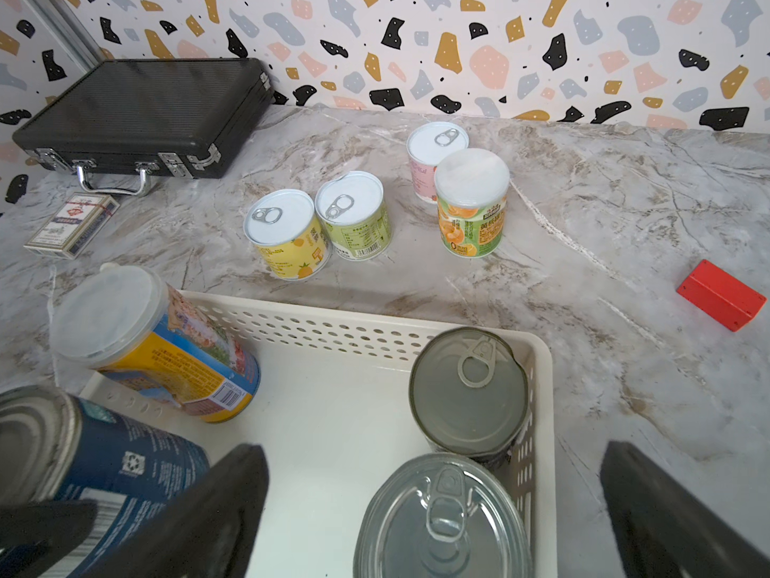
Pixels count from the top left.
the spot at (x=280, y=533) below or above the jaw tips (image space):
below
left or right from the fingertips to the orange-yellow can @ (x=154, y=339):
left
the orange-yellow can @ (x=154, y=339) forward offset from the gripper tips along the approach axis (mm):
123
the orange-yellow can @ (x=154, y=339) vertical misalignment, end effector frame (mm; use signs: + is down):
61
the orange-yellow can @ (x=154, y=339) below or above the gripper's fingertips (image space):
above
